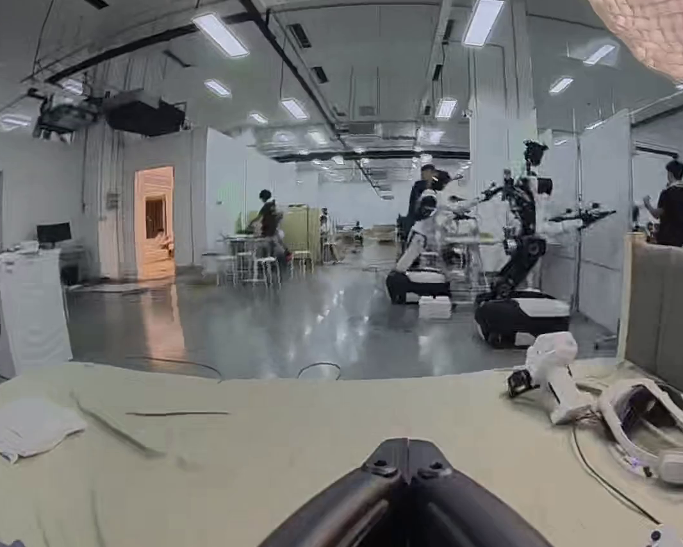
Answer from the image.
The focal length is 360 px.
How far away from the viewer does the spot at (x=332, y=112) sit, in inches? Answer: 291.6in.
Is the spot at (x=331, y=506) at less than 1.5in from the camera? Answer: No.
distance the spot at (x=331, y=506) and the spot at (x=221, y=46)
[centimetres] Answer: 527.1cm.
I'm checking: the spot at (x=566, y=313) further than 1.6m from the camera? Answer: Yes.
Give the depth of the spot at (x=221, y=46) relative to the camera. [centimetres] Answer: 408.0cm.
